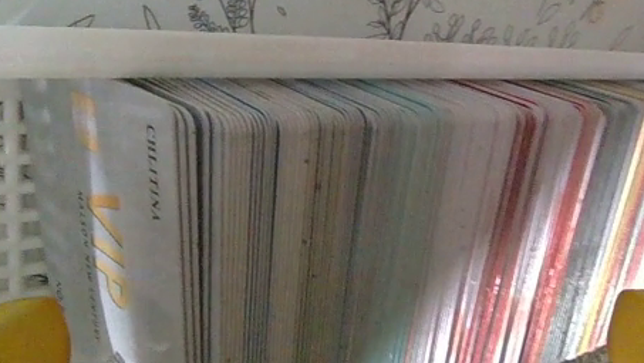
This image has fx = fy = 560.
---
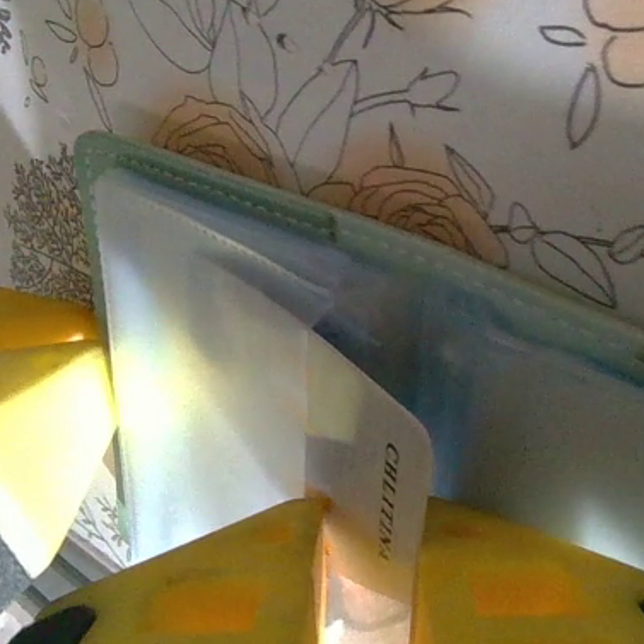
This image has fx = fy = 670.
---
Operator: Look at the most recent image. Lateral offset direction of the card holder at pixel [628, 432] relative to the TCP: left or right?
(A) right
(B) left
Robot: (A)
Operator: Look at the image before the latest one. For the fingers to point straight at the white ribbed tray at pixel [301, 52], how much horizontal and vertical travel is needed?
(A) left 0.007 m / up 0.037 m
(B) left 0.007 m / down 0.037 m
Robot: (A)
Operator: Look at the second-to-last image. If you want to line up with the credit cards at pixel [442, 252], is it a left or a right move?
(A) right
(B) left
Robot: (A)
